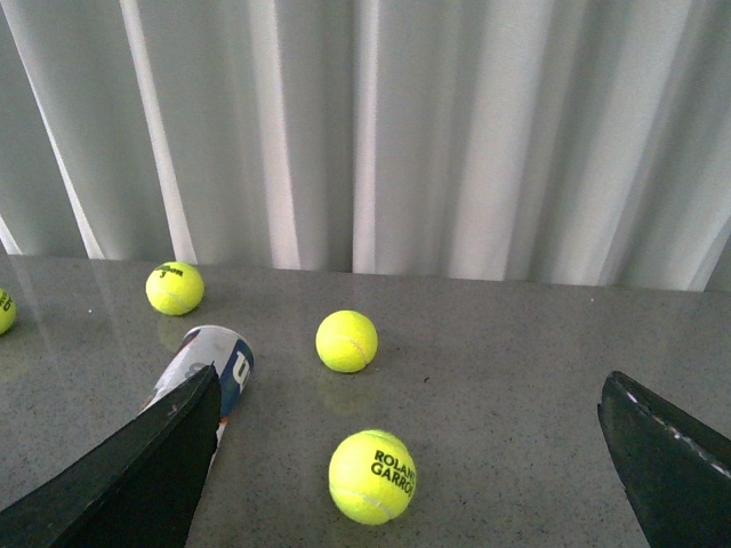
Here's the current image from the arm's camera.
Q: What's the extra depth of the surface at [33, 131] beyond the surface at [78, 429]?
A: around 20.6 centimeters
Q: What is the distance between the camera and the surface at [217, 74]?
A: around 59.4 centimeters
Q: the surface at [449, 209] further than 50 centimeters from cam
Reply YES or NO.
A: YES
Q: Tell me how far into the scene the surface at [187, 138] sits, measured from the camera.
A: around 61.2 centimeters
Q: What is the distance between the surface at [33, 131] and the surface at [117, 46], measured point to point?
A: around 18.6 centimeters
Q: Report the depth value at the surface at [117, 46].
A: around 57.1 centimeters
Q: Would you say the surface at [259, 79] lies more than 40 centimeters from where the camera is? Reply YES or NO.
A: YES
